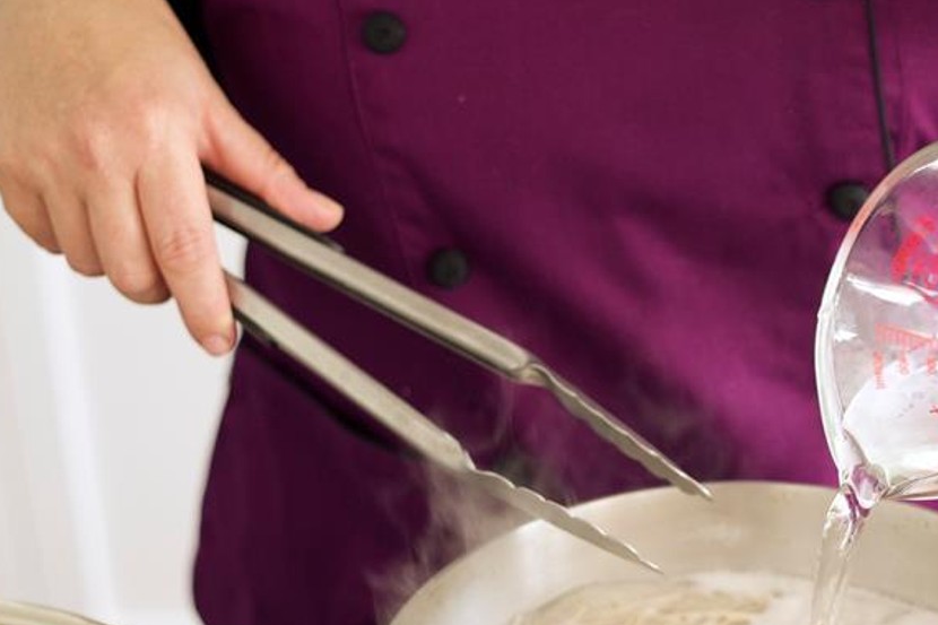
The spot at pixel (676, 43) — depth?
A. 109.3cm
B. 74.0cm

A

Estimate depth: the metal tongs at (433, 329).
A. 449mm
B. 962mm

B

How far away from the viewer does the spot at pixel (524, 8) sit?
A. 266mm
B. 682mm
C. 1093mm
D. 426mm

C

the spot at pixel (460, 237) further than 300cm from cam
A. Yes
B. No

B

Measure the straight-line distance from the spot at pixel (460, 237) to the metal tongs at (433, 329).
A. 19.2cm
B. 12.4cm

A

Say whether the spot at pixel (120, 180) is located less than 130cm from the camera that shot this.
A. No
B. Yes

B

